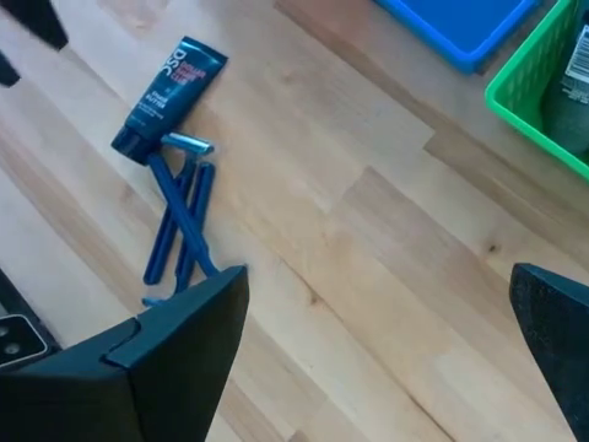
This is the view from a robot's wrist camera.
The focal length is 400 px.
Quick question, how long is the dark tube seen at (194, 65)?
Roughly 10.0 cm
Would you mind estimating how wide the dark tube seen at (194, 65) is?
Roughly 3.4 cm
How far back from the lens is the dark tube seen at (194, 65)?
Roughly 29.8 cm
